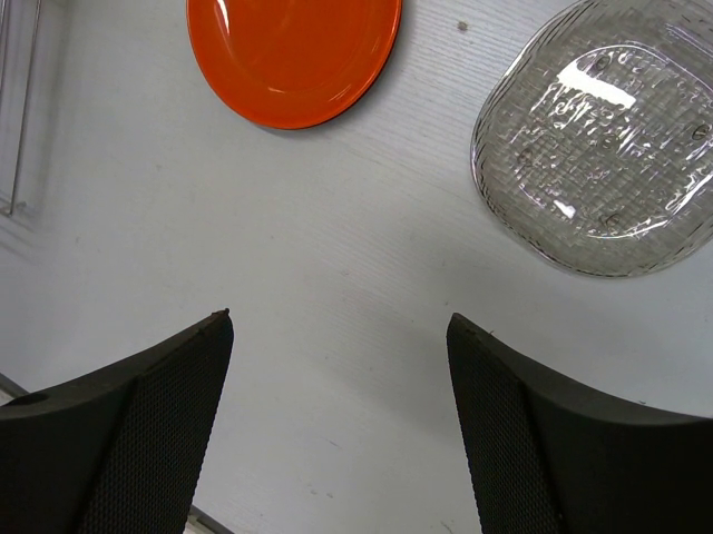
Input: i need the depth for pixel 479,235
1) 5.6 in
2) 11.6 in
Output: 2
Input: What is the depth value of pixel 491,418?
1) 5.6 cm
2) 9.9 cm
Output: 2
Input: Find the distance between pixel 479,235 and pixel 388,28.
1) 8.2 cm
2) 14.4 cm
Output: 2
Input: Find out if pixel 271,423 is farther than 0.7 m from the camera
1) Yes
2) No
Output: 2
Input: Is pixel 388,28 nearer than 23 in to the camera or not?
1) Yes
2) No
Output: 1
